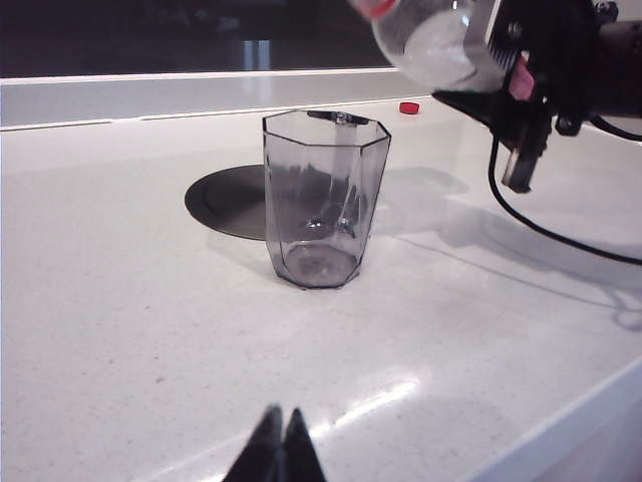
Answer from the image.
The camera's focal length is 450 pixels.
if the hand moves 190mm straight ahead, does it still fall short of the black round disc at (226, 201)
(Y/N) Y.
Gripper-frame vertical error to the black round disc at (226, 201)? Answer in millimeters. Down: 88mm.
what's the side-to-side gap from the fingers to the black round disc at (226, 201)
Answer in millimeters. Left: 87mm.
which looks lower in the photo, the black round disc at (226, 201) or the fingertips The fingertips.
